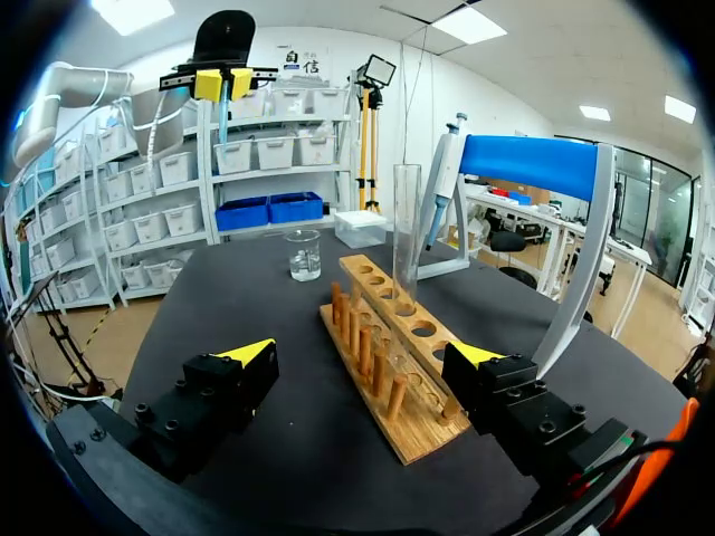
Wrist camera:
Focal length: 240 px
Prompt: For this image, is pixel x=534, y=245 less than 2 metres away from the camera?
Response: No.

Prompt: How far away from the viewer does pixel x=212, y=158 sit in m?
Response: 1.44 metres.

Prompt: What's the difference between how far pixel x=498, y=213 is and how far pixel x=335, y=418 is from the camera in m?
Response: 2.69 metres.

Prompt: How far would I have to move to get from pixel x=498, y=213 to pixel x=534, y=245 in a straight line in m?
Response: 0.92 metres.

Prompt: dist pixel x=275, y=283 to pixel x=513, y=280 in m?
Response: 0.48 metres.

